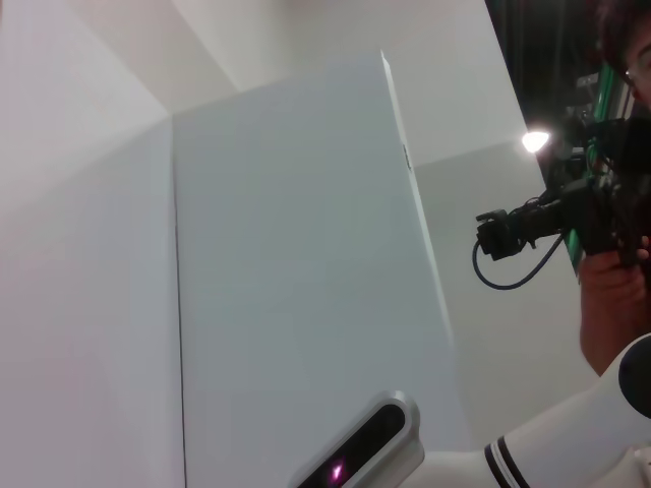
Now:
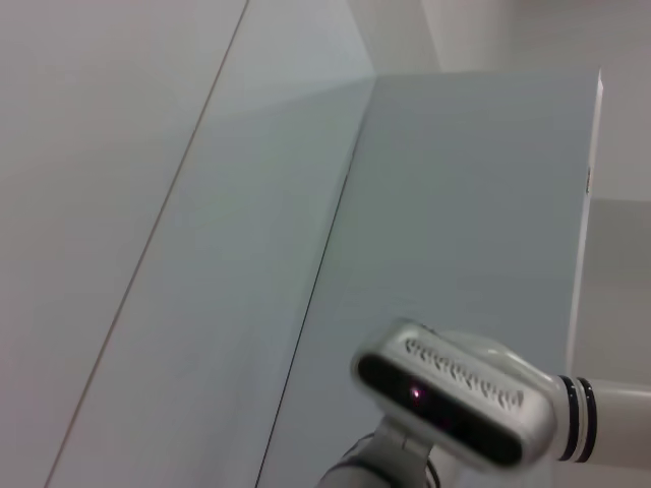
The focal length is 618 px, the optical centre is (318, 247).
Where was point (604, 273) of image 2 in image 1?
[449, 231]
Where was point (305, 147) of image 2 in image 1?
[118, 212]
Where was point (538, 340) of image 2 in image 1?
[415, 324]
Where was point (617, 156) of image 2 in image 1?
[423, 121]
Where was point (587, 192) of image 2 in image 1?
[409, 168]
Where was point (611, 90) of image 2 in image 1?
[397, 64]
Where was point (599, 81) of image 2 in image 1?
[384, 61]
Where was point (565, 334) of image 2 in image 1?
[437, 310]
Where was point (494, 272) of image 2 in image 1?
[353, 274]
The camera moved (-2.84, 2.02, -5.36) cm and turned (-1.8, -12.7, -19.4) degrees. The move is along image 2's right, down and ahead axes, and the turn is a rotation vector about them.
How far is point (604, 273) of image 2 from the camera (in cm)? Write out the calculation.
Match in image 1: (449, 231)
Lens distortion: small
Without the rotation = (449, 231) rotated by (1.8, 12.7, 19.4) degrees = (600, 282)
Disparity in y = 282 − 273 = 9 px, too small to triangulate
Estimated depth ≈ 174.1 cm
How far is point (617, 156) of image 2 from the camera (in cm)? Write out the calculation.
Match in image 1: (423, 121)
Lens distortion: small
Without the rotation = (423, 121) rotated by (1.8, 12.7, 19.4) degrees = (614, 161)
Disparity in y = 161 − 156 = 5 px, too small to triangulate
Estimated depth ≈ 187.1 cm
